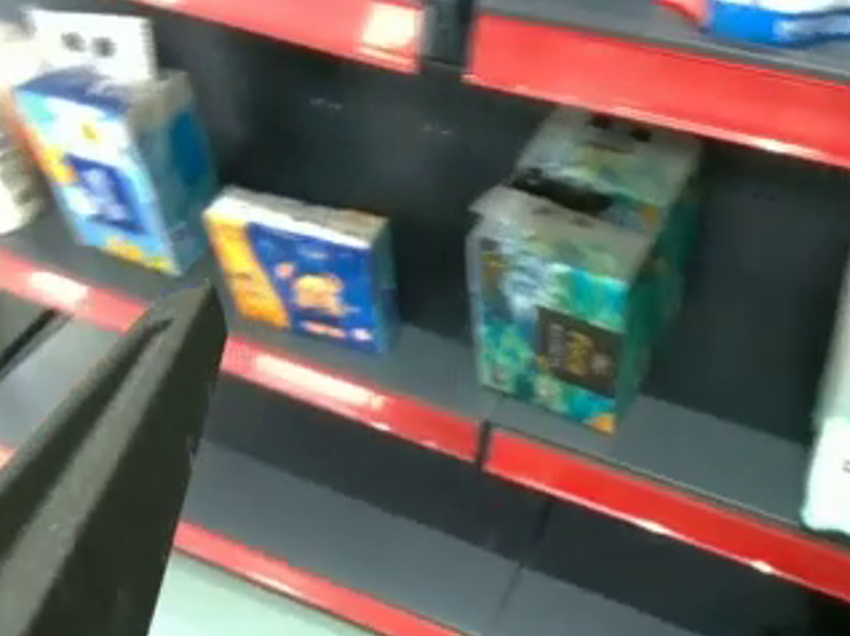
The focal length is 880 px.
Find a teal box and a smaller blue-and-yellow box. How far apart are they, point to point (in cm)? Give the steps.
Teal box: at (578, 271), depth ≈ 64.2 cm
Smaller blue-and-yellow box: at (298, 271), depth ≈ 77.4 cm
Difference across the image ≈ 23.5 cm
Depth difference = 77.4 - 64.2 = 13.2 cm
Distance = √(difference across the image² + depth difference²) = √(23.5² + 13.2²) = 27.0 cm
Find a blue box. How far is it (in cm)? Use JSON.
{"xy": [97, 150], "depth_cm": 80.5}
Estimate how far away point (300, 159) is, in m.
1.013
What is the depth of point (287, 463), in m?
1.161
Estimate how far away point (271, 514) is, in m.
1.105
